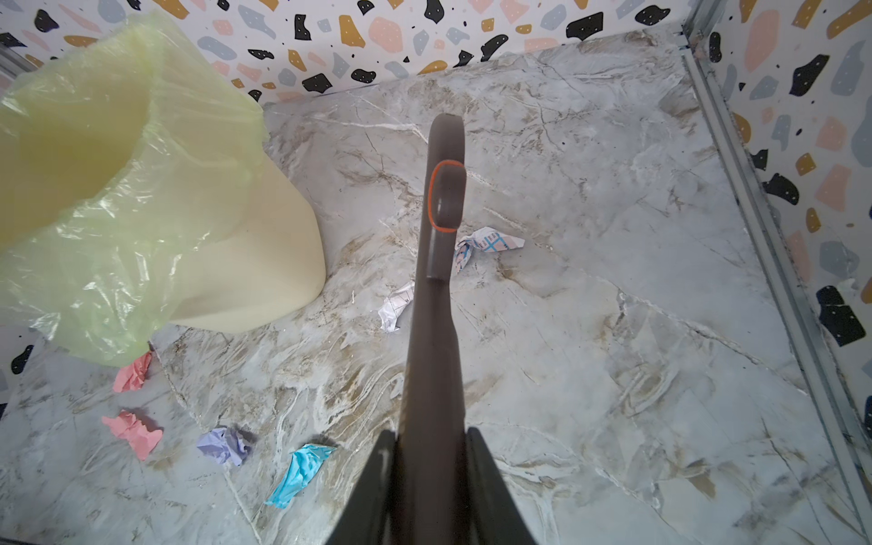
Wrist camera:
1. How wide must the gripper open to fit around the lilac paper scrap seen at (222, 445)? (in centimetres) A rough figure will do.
4 centimeters
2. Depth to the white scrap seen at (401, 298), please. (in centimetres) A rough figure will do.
39 centimeters
